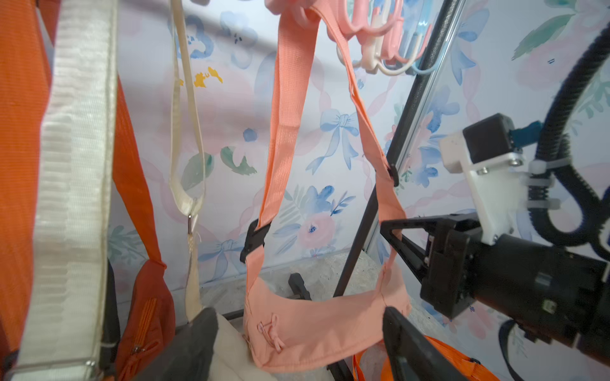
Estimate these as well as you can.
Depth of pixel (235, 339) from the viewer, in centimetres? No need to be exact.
about 30 centimetres
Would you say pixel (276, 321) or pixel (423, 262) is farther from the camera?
pixel (276, 321)
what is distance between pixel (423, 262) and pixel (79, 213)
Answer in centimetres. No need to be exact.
about 27 centimetres
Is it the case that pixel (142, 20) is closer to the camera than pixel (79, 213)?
no
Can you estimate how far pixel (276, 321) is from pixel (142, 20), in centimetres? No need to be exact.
about 44 centimetres
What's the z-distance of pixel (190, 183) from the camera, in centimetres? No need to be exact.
about 41 centimetres
